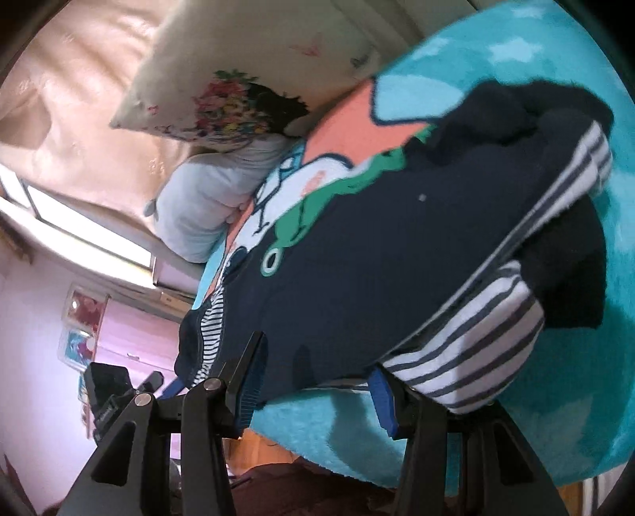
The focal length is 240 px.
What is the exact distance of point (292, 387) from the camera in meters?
0.13

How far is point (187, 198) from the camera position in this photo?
41.4 centimetres

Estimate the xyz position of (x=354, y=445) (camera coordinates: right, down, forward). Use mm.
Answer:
(21, 90, 101)

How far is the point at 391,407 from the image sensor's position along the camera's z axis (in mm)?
69

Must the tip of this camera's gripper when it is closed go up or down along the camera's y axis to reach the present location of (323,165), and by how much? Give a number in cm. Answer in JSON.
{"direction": "up", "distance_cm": 15.2}

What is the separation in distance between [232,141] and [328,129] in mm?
168

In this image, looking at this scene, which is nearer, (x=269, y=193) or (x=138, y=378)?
(x=269, y=193)

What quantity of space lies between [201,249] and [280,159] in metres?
0.31

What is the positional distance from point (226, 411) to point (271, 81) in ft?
1.05

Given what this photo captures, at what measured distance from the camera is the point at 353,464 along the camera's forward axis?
0.10m

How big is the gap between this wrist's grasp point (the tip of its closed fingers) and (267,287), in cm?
9.0

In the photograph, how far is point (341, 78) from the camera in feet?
0.80

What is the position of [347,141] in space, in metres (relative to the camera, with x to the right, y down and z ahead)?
(0.036, -0.135, 0.226)

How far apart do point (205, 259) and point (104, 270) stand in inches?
45.89

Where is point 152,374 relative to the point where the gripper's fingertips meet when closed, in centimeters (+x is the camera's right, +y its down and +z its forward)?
(-18.4, 8.1, 8.6)

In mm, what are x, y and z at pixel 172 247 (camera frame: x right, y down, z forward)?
(-360, -62, 551)

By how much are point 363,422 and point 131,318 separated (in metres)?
1.94

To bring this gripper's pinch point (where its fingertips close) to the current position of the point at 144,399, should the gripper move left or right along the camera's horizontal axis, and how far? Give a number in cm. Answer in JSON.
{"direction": "left", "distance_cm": 6.1}

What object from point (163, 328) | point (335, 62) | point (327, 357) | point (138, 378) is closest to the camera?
point (327, 357)

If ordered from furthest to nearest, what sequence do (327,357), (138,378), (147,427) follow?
(138,378) > (327,357) > (147,427)

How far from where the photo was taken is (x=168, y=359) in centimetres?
149.4

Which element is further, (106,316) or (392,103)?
(106,316)

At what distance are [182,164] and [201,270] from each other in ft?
1.12

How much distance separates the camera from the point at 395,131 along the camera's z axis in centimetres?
17.1

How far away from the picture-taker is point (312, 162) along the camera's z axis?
10.84 inches

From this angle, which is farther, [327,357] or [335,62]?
[335,62]

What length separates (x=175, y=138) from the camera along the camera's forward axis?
12.66 inches
